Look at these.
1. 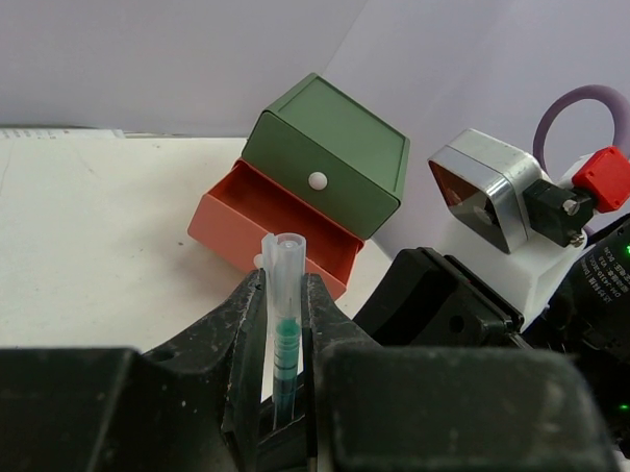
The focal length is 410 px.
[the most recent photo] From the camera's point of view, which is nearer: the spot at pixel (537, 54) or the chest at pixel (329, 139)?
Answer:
the chest at pixel (329, 139)
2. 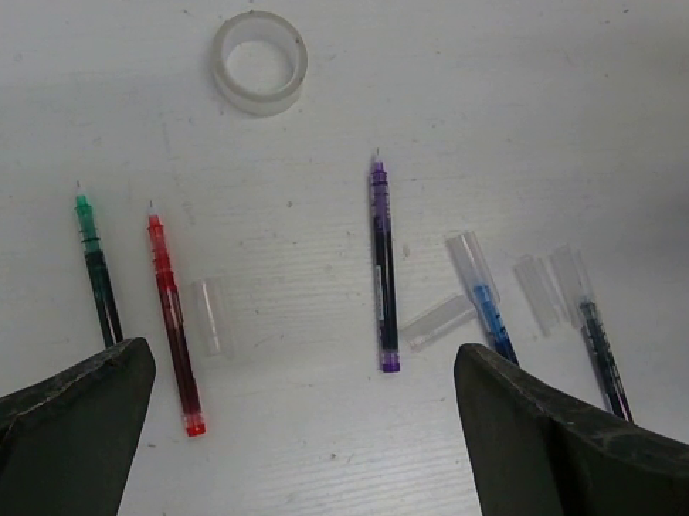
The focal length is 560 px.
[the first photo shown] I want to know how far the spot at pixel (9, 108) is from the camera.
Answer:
52.5 cm
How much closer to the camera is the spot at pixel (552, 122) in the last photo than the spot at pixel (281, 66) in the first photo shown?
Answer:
45.6 cm
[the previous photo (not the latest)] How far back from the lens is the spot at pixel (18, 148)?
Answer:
51.1 cm
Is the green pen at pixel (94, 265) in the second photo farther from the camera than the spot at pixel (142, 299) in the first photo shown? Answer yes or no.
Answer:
no
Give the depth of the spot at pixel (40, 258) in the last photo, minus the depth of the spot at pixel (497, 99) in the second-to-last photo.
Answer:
-41.4 cm
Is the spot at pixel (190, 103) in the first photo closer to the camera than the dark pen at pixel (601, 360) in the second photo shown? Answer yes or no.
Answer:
no
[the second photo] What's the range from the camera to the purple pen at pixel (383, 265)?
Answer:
30.5 cm
